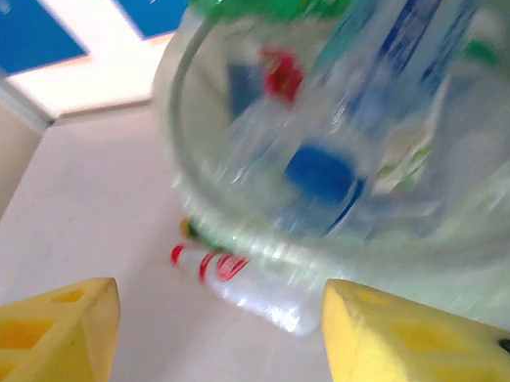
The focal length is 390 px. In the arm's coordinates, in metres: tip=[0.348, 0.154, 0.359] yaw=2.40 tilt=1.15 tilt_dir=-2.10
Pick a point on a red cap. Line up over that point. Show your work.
Red cap: at (177, 254)
Spot straight below the gripper: below the image
Offset right in the image ~ -0.211 m
Offset up in the image ~ 0.171 m
Image right, in the arm's axes = (cos(yaw), sin(yaw)) = (cos(2.40), sin(2.40)) = (-0.737, 0.675)
Image up, in the arm's axes = (-sin(yaw), cos(yaw)) = (-0.675, -0.737)
Move = offset right * image right + offset up * image up = -0.211 * (-0.737, 0.675) + 0.171 * (-0.675, -0.737) = (0.040, -0.268) m
Target = tip + move = (0.348, 0.154) + (0.040, -0.268) = (0.388, -0.114) m
Length of the move = sqrt(0.040**2 + (-0.268)**2) = 0.271 m
Lined up already (within 0.02 m)? 0.271 >= 0.02, so no
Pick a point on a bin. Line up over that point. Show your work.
Bin: at (188, 150)
Spot straight below the gripper: below the image
Offset right in the image ~ -0.054 m
Offset up in the image ~ 0.113 m
Image right, in the arm's axes = (cos(yaw), sin(yaw)) = (cos(2.40), sin(2.40)) = (-0.737, 0.675)
Image up, in the arm's axes = (-sin(yaw), cos(yaw)) = (-0.675, -0.737)
Move = offset right * image right + offset up * image up = -0.054 * (-0.737, 0.675) + 0.113 * (-0.675, -0.737) = (-0.036, -0.120) m
Target = tip + move = (0.348, 0.154) + (-0.036, -0.120) = (0.312, 0.034) m
Length of the move = sqrt((-0.036)**2 + (-0.120)**2) = 0.125 m
Lined up already (within 0.02 m)? 0.125 >= 0.02, so no
